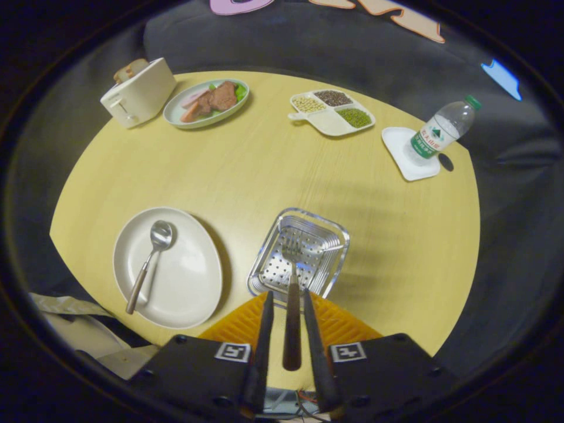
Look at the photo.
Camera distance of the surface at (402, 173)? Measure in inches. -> 12.1
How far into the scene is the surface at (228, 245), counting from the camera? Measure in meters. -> 0.283
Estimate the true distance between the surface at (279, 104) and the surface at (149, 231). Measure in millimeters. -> 395
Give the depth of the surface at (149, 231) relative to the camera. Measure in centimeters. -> 27.2
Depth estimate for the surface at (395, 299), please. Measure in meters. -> 0.254
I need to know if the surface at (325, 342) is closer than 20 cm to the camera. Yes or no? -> Yes
